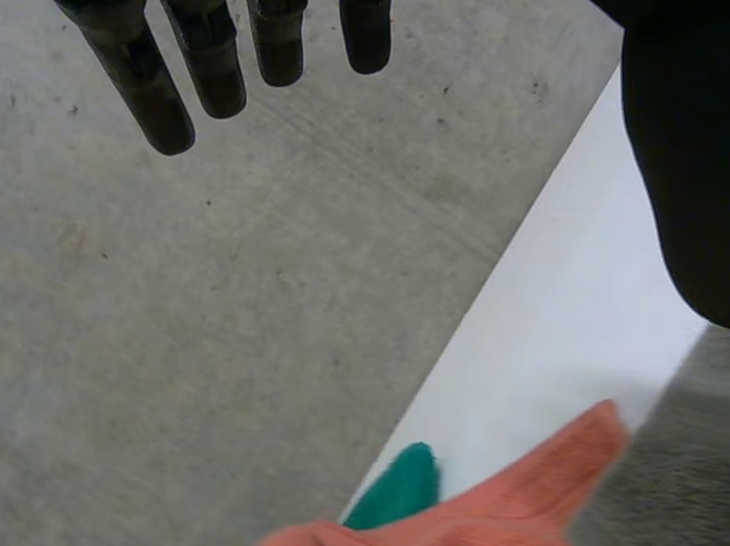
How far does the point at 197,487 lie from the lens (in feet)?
1.951

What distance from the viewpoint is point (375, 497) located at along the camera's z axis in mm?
443

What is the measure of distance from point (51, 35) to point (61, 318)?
1.001ft

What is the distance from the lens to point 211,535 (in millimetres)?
596

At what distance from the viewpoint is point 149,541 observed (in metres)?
0.586

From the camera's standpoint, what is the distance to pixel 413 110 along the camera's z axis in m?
0.643

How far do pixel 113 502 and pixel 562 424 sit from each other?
0.488 metres

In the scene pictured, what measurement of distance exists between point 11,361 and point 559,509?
21.76 inches

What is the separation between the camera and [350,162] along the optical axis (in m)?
0.630

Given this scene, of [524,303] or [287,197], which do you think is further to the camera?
[287,197]

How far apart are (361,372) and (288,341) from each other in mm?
91

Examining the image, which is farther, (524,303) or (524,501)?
(524,303)

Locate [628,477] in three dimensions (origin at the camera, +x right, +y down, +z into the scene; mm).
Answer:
(125, 98, 253)

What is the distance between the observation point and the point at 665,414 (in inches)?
10.12

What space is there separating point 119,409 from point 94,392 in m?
0.031

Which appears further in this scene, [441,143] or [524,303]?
[441,143]

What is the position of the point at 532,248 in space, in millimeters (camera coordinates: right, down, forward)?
(177, -26, 566)

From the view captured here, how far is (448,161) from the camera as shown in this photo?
64.8 cm

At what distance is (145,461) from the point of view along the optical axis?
587 millimetres

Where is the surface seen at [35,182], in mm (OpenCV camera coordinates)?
(-349, -96, 577)

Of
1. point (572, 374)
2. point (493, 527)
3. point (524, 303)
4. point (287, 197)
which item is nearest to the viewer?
point (493, 527)

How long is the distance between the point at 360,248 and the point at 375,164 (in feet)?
0.330

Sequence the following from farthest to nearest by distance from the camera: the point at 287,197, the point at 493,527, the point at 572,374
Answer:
the point at 287,197 > the point at 572,374 > the point at 493,527
